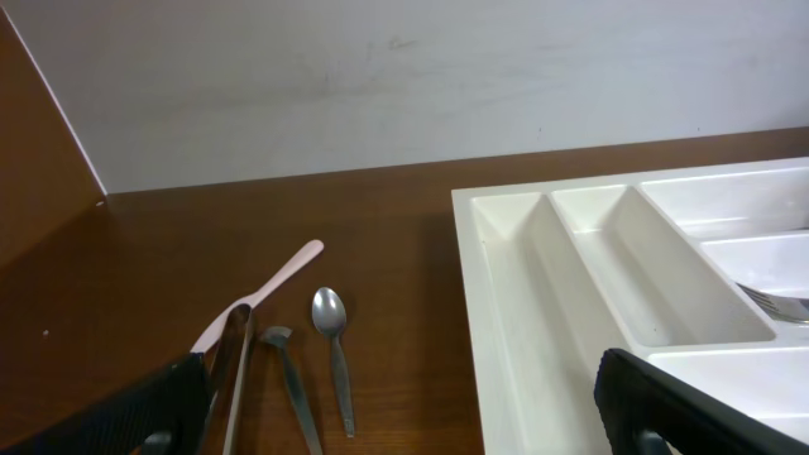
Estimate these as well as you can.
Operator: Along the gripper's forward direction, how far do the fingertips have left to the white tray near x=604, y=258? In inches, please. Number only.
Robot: 10.2
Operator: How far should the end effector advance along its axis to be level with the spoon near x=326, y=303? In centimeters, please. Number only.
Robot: 20.0
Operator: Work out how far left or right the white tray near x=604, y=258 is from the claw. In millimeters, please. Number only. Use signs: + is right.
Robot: 185
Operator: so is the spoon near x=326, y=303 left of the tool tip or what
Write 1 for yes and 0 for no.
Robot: 1
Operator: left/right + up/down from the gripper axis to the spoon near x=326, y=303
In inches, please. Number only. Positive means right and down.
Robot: [-2.5, 5.1]
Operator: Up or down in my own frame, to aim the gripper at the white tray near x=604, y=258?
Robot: down
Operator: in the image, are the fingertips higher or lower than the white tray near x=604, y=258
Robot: lower
